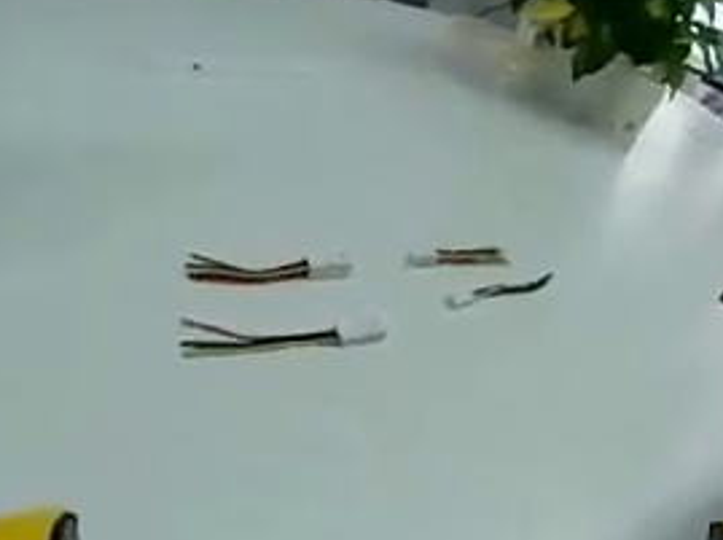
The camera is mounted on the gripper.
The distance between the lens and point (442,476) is 0.226 m.
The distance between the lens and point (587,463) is 0.249 m.
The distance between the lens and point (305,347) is 0.268 m.
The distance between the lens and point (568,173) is 0.576 m.
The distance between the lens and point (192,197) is 0.346 m.
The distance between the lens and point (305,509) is 0.198 m.
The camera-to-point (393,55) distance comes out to 0.784 m.
